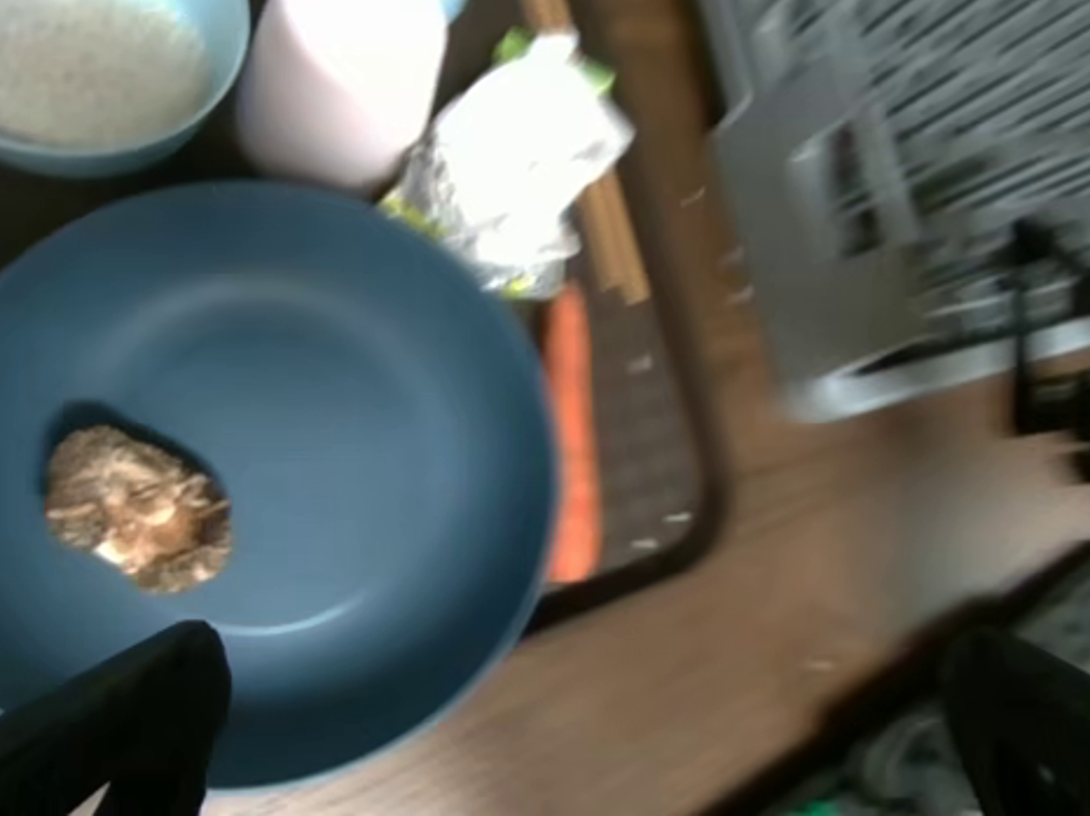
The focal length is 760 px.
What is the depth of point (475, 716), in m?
0.316
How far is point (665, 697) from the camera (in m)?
0.360
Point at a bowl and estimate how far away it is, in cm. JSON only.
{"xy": [230, 321], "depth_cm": 29.5}
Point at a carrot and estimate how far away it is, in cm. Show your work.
Location: (569, 333)
Opposite edges: (569, 286), (576, 581)
Apparent size = √((576 - 569)² + (581 - 286)²) = 295 px
Actual size ≈ 13.9 cm
Distance = focal length × actual size / apparent size = 760 × 13.9 / 295 = 35.8 cm
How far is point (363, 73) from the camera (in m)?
0.256
